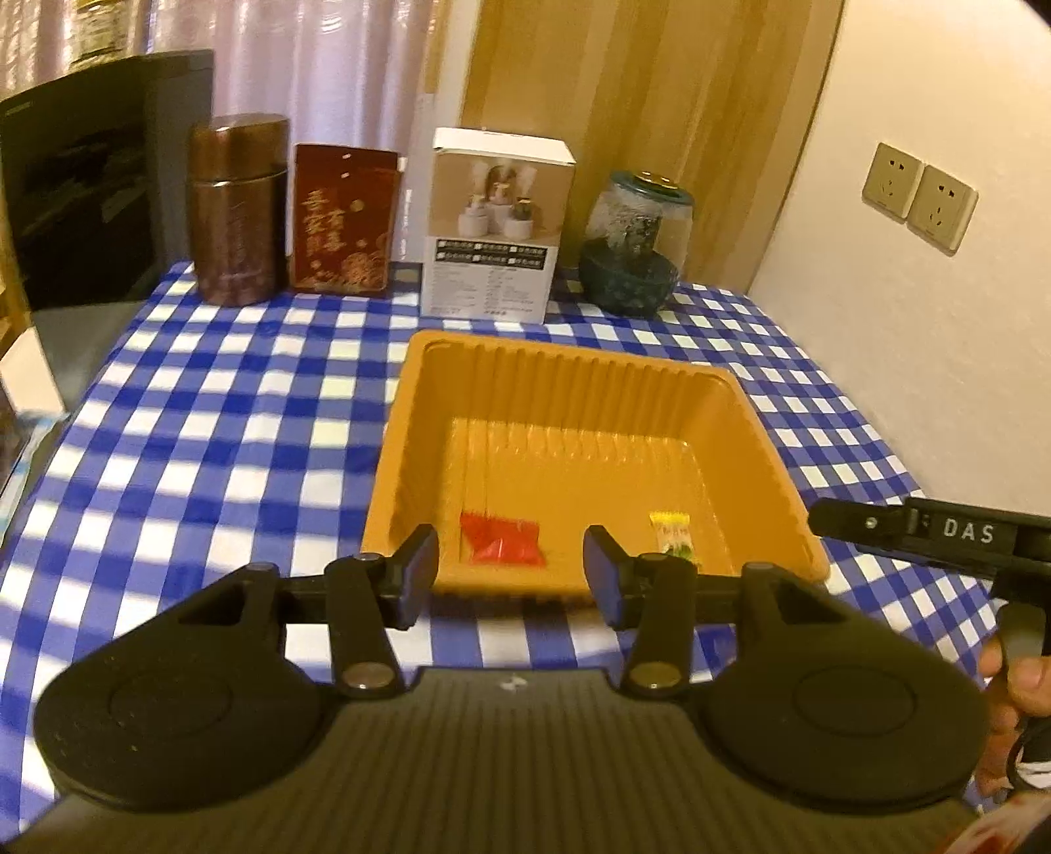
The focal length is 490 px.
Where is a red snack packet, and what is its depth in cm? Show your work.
Position in the image: (503, 539)
Endpoints: (463, 537), (539, 542)
Apparent size = sqrt((539 - 463)**2 + (542 - 537)**2) = 76 px
Real size ~ 4.8 cm
Depth = focal length * real size / apparent size = 490 * 4.8 / 76 = 30.9 cm
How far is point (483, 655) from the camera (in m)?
0.250
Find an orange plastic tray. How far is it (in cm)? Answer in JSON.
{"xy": [769, 460], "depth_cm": 32.1}
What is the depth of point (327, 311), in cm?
47.7
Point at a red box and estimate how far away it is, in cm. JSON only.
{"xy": [345, 221], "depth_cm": 44.7}
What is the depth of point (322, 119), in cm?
110.4
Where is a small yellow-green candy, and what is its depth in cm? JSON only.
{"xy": [672, 534], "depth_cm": 32.4}
